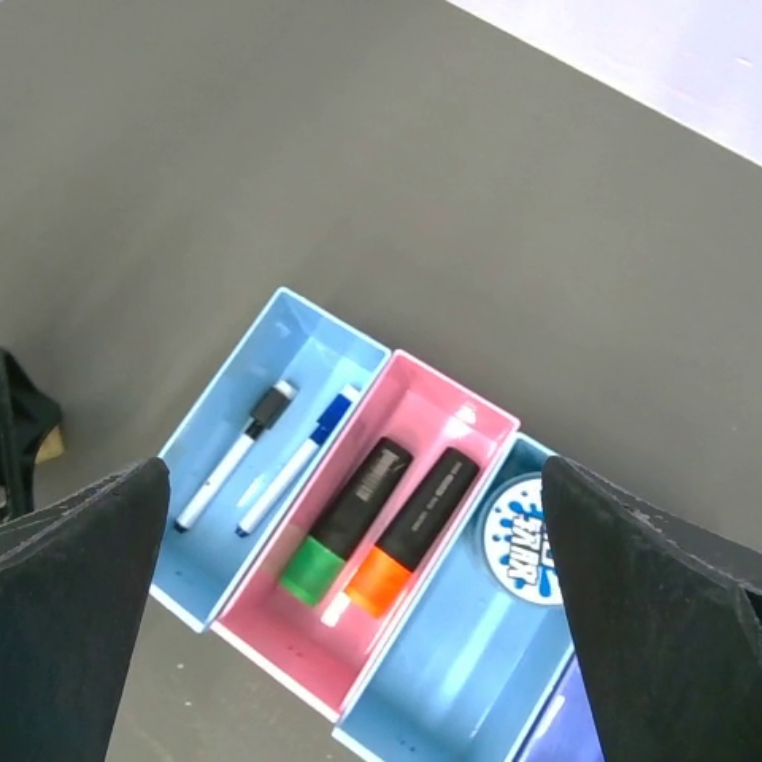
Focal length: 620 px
Input: Determine whether the green cap at pixel <315, 567> is wider than 4 centimeters.
(1) No
(2) Yes
Output: (1) No
Input: Tell me how far it is between the orange cap at pixel <378, 583> and the light blue bin at pixel <300, 345>.
(1) 29.6 centimeters
(2) 15.4 centimeters
Output: (2) 15.4 centimeters
